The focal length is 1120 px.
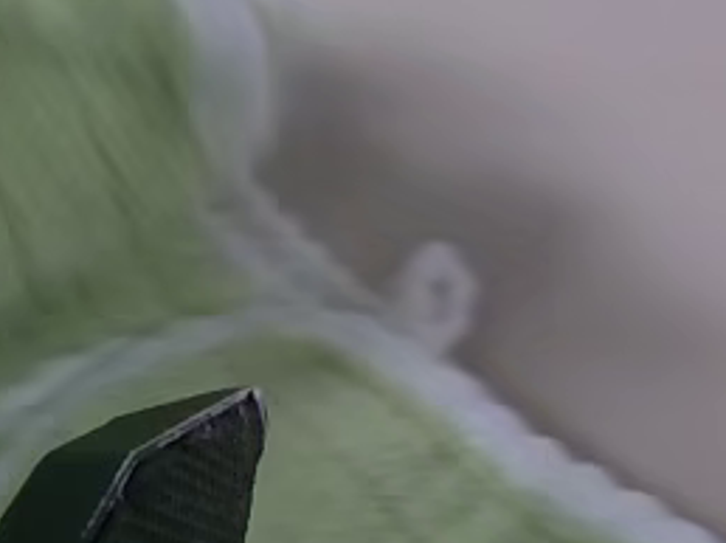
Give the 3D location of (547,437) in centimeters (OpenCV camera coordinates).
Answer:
(2.9, 2.6, 17.4)

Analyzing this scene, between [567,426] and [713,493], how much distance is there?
26mm

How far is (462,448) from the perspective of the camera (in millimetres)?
175

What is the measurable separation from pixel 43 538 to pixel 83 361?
11.1 centimetres

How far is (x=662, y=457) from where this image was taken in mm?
167

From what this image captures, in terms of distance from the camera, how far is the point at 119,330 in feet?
0.601

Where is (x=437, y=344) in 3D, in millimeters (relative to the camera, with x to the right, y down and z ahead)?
(13, 13, 190)

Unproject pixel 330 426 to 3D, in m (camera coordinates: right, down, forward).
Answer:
(-0.005, 0.025, 0.180)

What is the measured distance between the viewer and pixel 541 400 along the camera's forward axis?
179 millimetres

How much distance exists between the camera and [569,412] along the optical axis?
0.579ft

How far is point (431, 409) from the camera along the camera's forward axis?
181mm

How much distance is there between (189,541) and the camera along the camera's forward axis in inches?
3.39

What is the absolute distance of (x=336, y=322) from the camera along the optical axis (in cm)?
19.3

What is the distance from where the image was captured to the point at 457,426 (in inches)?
7.00

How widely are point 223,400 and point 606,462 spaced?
87 mm
